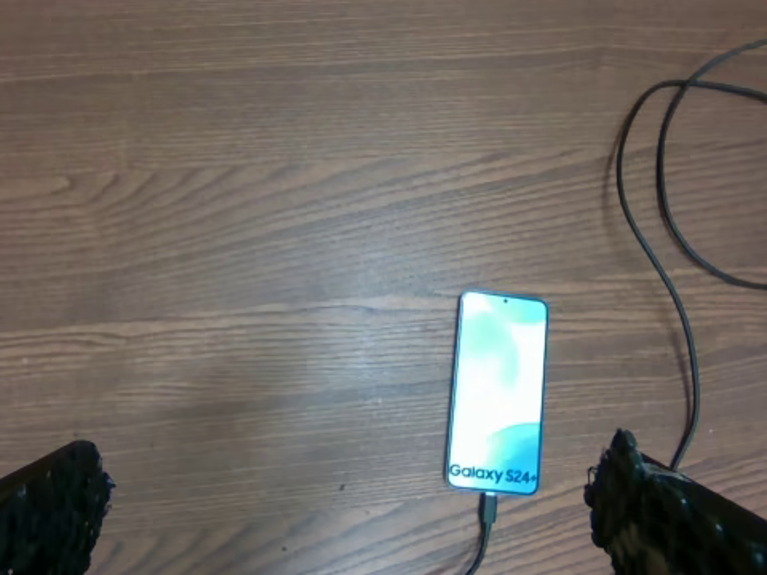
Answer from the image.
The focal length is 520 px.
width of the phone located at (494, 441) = 0.074 m
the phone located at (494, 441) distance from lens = 0.413 m
